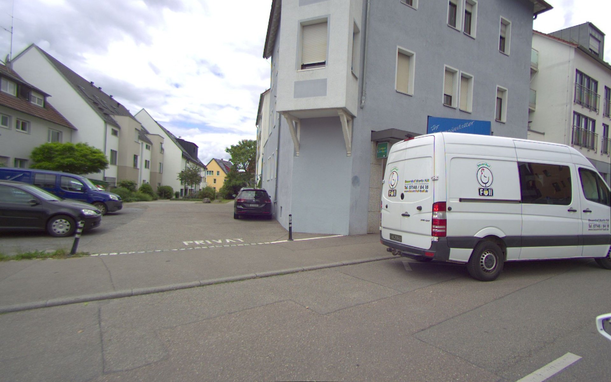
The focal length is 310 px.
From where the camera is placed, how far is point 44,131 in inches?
1000

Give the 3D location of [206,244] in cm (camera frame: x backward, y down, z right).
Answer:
(-812, 129, -262)

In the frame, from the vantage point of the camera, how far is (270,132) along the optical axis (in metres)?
19.9

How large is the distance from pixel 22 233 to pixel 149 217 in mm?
4589

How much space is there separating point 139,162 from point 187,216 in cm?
3145

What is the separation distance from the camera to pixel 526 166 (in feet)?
23.5

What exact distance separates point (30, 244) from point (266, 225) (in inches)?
273

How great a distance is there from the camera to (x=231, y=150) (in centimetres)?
5339

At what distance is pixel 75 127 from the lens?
28918 mm

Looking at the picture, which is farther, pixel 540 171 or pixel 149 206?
pixel 149 206

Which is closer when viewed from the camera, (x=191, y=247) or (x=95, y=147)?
(x=191, y=247)

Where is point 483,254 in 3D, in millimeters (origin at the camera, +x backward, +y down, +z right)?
(-5617, 1046, 3151)

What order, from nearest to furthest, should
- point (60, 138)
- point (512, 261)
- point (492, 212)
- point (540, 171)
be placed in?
1. point (492, 212)
2. point (512, 261)
3. point (540, 171)
4. point (60, 138)

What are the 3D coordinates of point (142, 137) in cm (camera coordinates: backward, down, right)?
(-4062, -696, -2146)

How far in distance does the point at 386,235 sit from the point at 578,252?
3893mm

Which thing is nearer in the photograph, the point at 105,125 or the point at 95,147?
the point at 95,147

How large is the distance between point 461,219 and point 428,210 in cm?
61

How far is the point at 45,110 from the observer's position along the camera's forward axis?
26.0 meters

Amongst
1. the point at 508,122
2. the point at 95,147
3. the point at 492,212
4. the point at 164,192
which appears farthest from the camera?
the point at 164,192

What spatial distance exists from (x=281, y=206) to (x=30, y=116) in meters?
23.4

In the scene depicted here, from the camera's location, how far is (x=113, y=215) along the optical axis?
1317cm

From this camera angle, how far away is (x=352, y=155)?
33.9 feet

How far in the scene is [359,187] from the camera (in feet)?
34.8
